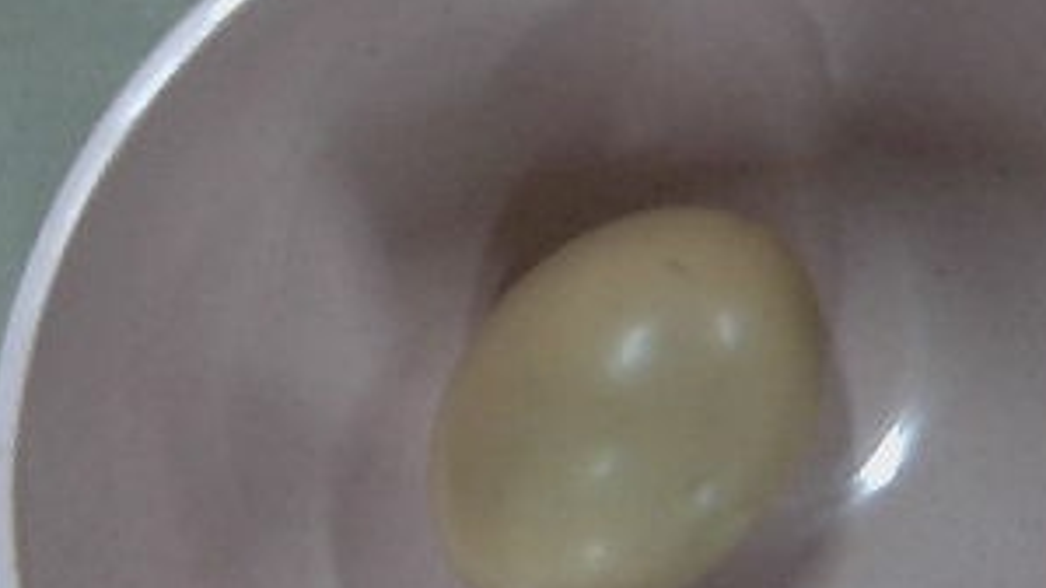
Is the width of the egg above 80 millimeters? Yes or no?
no
